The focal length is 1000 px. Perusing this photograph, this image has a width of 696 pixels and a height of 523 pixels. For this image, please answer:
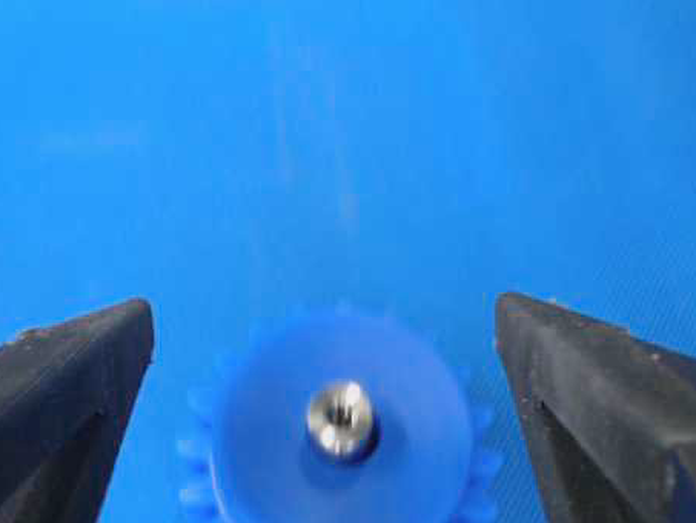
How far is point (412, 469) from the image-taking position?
0.578ft

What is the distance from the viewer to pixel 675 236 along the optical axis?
25.2cm

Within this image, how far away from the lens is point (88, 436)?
0.131 metres

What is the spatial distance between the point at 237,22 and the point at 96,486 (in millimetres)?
174

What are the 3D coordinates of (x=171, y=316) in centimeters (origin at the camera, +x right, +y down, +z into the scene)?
(-4.2, 1.3, 23.5)

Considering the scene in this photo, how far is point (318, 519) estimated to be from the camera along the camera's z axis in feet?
0.562

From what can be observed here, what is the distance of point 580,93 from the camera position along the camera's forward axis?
0.892 ft

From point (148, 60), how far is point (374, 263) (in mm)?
85

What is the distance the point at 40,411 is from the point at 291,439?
0.236ft

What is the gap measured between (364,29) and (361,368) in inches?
4.94

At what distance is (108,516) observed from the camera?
212 mm

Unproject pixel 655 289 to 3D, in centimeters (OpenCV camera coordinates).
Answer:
(7.5, 0.7, 24.5)

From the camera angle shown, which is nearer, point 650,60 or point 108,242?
point 108,242

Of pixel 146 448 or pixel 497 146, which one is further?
pixel 497 146

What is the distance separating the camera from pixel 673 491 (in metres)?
0.098

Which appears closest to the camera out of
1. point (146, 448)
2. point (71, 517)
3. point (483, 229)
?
point (71, 517)

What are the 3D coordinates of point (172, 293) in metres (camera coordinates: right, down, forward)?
(-0.042, 0.008, 0.238)

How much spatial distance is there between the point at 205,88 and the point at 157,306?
2.55 inches

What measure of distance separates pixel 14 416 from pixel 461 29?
204mm

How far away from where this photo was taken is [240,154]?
257 mm

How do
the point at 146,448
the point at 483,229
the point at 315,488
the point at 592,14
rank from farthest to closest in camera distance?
1. the point at 592,14
2. the point at 483,229
3. the point at 146,448
4. the point at 315,488

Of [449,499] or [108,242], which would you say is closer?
[449,499]

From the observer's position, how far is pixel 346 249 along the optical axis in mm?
245
